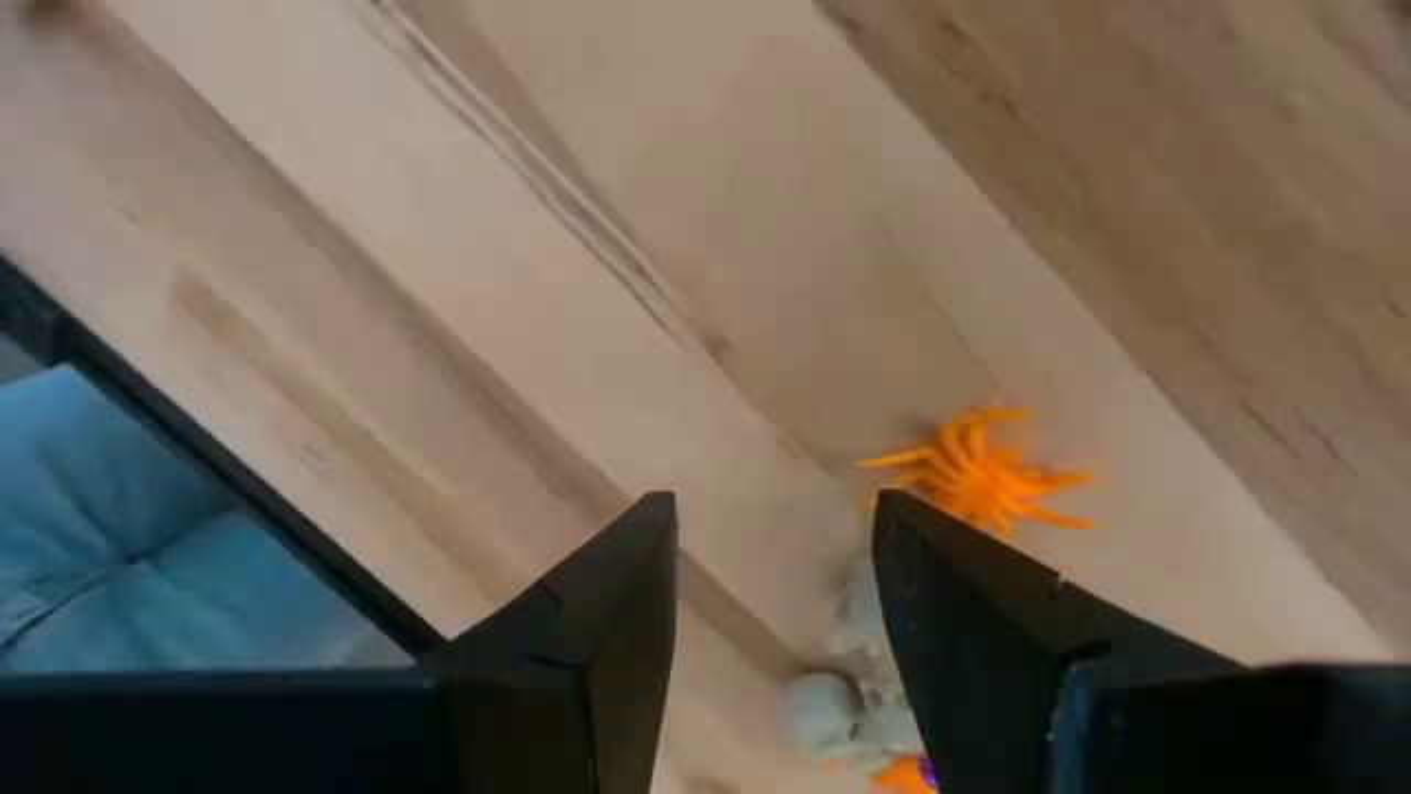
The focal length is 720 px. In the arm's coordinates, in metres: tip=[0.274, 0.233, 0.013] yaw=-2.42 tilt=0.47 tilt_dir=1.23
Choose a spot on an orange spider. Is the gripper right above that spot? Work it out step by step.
Orange spider: at (984, 468)
Where the gripper would land: (821, 454)
Offset right in the image ≈ 0.026 m
Offset up in the image ≈ 0.004 m
Image right, in the arm's axes = (cos(yaw), sin(yaw)) = (cos(-2.42), sin(-2.42)) = (-0.751, -0.661)
Image up, in the arm's axes = (-sin(yaw), cos(yaw)) = (0.661, -0.751)
Move = offset right × image right + offset up × image up = 0.026 × (-0.751, -0.661) + 0.004 × (0.661, -0.751) = (-0.017, -0.020) m
New position = tip + move = (0.274, 0.233) + (-0.017, -0.020) = (0.257, 0.213) m
Length of the move = √((-0.017)² + (-0.020)²) = 0.026 m
Lined up (within 0.02 m)? 0.026 ≥ 0.02, so no
